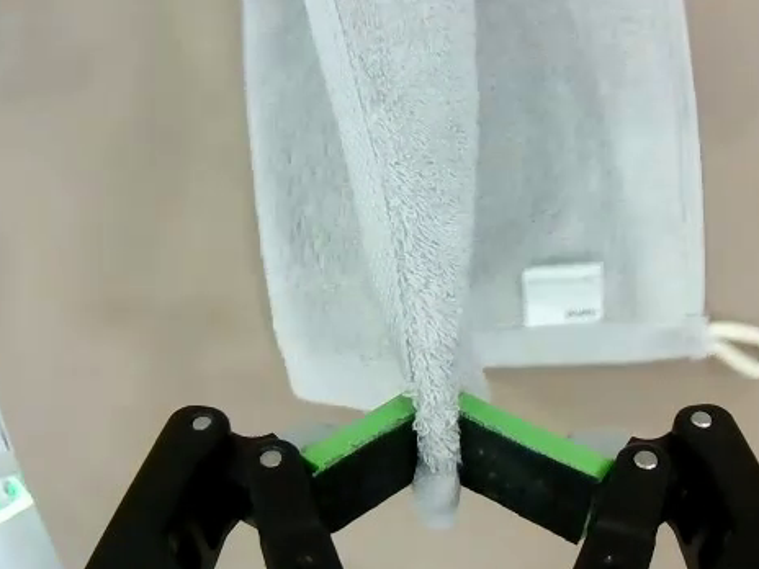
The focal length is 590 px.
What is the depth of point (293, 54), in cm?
24.0
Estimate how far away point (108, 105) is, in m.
0.258
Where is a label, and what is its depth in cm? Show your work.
Pixel: (563, 295)
Edge pixels: (522, 294), (602, 294)
Apparent size = 602 − 522 = 80 px
Real size ≈ 3.2 cm
Depth = focal length × real size / apparent size = 590 × 3.2 / 80 = 23.6 cm
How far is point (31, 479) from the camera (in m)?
0.301
